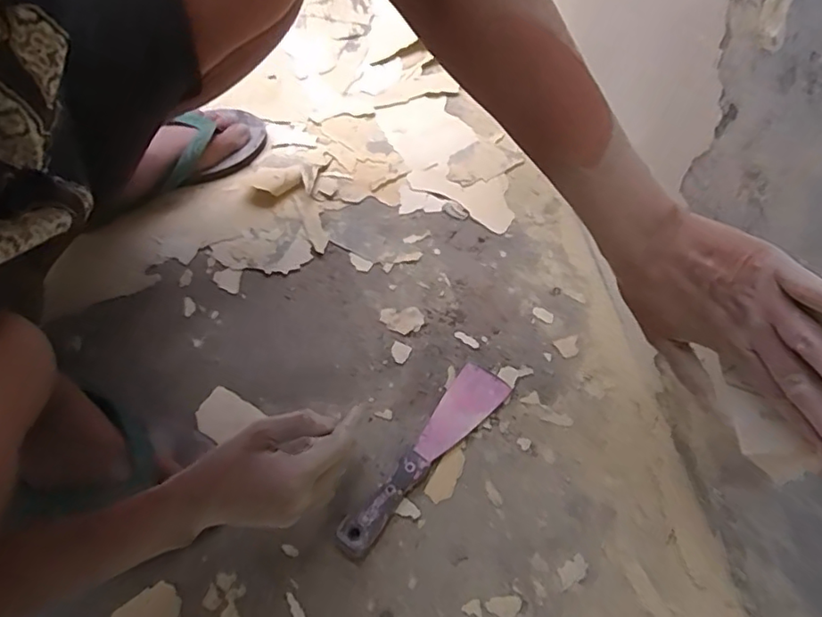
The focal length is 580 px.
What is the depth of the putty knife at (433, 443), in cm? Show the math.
Opposite edges: (492, 374), (338, 546)
True size across the line of sight ≈ 20.3 cm
Apparent size = sqrt((492 - 338)^2 + (546 - 374)^2) = 231 px
Depth = focal length * true size / apparent size = 580 * 20.3 / 231 = 51.0 cm
